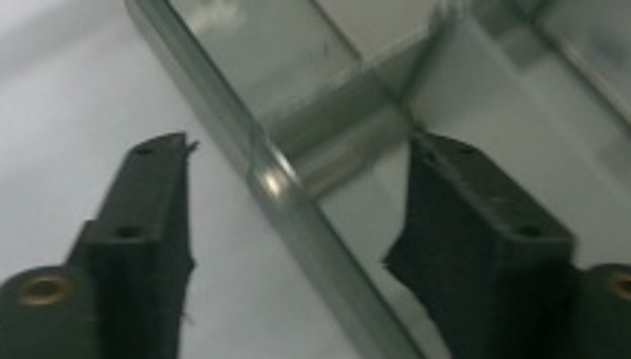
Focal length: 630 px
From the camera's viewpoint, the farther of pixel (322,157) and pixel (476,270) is pixel (322,157).
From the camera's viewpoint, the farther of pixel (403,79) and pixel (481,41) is pixel (403,79).
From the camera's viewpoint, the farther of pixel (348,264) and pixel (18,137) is pixel (18,137).
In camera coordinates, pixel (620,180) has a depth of 7 in.
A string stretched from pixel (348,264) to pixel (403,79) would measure 2 in.
